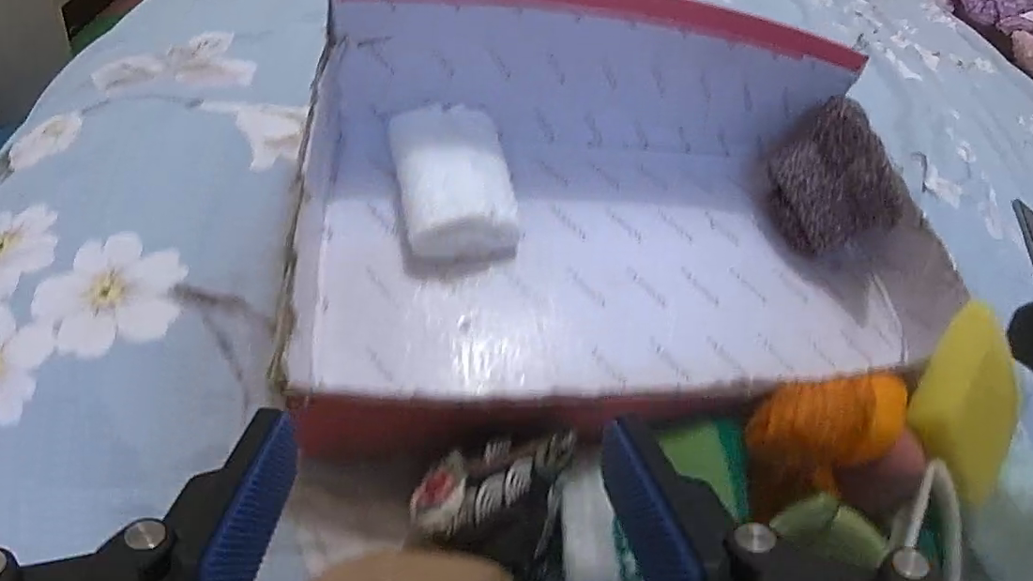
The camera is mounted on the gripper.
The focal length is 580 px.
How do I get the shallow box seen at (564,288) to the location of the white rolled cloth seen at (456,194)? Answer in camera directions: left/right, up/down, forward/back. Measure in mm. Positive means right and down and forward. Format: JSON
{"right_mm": -43, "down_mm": -37, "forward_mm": -1}

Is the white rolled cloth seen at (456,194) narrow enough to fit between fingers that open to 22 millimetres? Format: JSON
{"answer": false}

